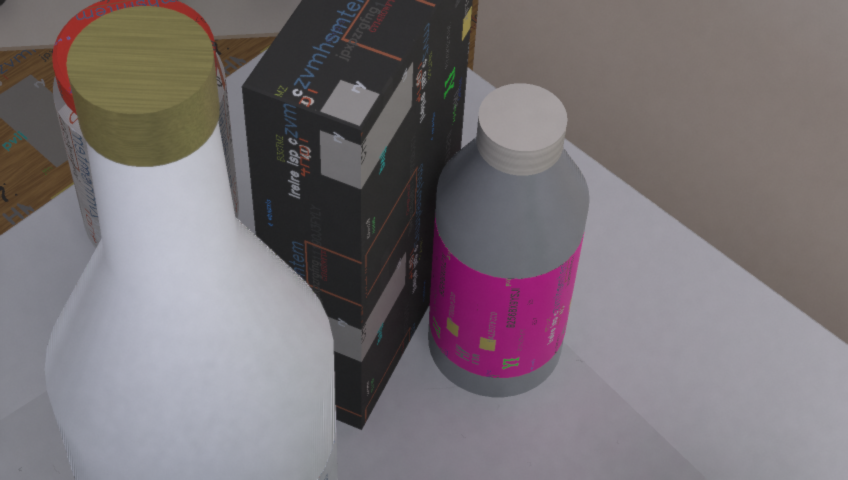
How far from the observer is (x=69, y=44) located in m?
0.588

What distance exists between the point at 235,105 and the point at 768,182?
0.901ft

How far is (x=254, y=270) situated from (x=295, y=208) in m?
0.135

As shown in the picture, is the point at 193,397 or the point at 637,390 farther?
the point at 637,390

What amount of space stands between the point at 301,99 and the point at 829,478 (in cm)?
27.3

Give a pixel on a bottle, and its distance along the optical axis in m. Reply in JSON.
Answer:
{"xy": [179, 285], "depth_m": 0.364}

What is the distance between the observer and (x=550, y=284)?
57.0cm

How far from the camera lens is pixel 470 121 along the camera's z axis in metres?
0.711

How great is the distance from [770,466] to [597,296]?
0.329ft

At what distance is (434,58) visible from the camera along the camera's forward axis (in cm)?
51.8

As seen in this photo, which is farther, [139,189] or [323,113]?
[323,113]

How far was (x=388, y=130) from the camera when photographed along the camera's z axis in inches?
19.55

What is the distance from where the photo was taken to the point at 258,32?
6.503 feet

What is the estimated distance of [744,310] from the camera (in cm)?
65.5

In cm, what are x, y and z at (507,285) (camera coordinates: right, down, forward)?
(3.0, 1.6, 56.3)

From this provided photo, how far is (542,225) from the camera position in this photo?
54.5cm

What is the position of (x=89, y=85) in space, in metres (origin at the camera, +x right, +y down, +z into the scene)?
(-0.068, -0.031, 0.319)

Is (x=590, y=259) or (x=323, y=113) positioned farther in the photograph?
(x=590, y=259)
